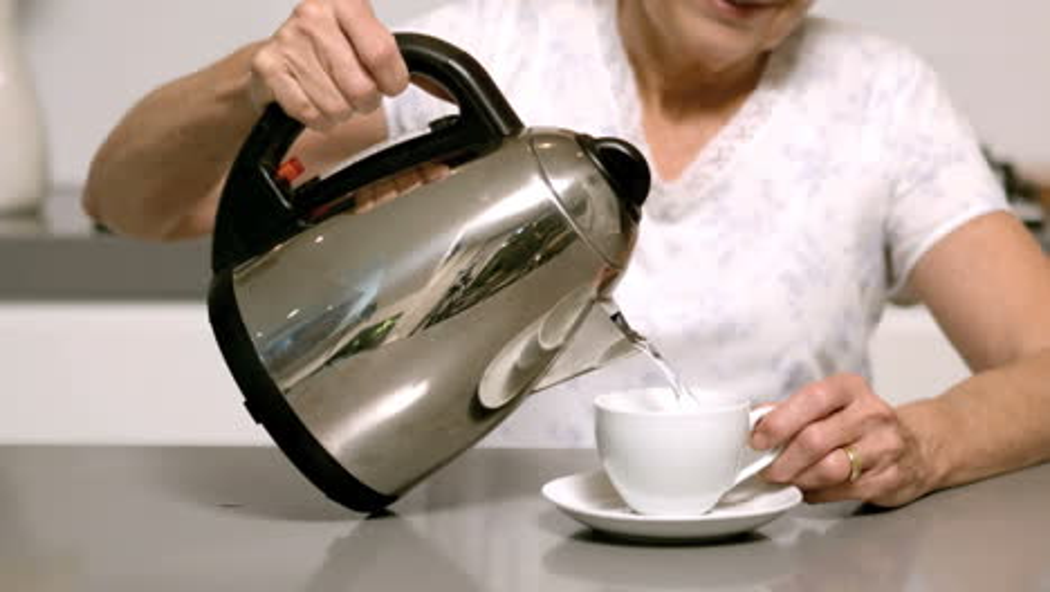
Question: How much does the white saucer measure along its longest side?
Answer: ~0.14 m

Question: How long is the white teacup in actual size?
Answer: ~0.10 m

